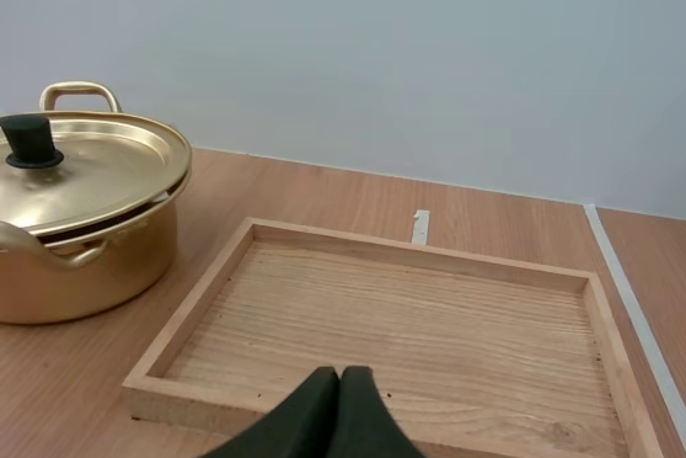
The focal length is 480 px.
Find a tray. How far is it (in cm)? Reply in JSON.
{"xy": [406, 324], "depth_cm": 30.2}
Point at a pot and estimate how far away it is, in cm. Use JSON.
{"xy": [74, 261], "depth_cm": 24.6}
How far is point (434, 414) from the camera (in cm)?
25.0
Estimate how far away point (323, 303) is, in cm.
30.9
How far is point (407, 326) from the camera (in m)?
0.30
